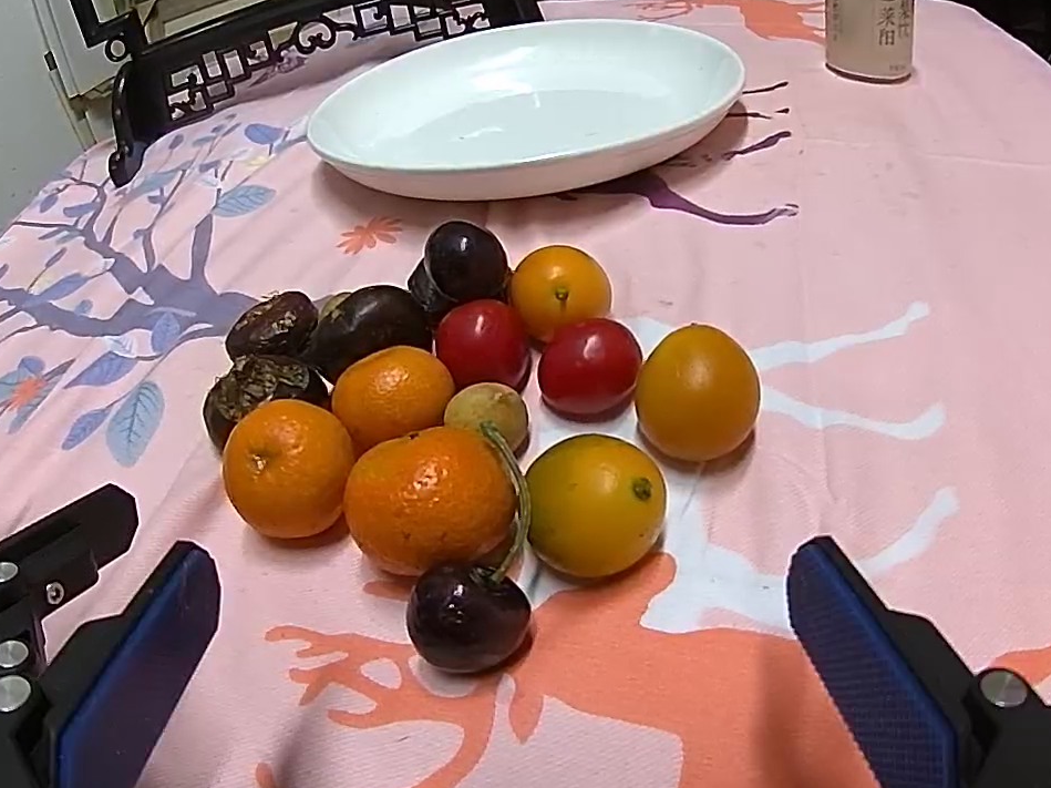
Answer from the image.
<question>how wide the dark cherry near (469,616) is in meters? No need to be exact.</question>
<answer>0.03 m</answer>
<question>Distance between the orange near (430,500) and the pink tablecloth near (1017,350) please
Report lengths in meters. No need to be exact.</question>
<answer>0.20 m</answer>
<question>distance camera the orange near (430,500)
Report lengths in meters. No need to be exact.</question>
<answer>0.16 m</answer>
